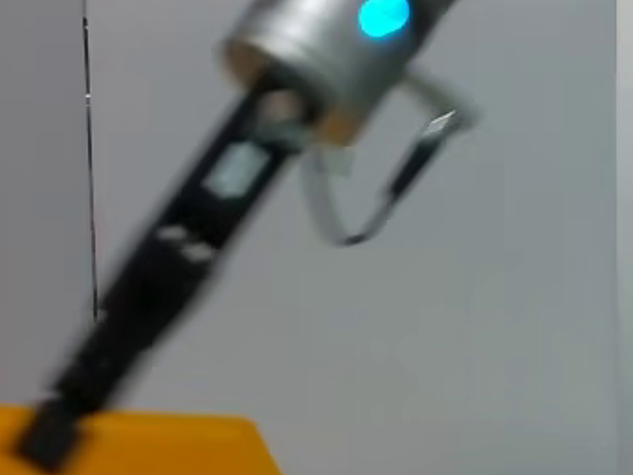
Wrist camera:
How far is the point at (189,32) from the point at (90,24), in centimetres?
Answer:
8.2 centimetres
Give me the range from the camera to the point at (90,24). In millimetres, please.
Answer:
Looks like 882 millimetres.
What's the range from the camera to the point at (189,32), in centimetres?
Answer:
It's roughly 86.2 centimetres from the lens.
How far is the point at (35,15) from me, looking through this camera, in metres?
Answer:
Approximately 0.821 metres.
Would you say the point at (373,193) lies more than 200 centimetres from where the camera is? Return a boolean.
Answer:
False
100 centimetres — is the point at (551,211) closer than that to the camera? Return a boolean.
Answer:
True
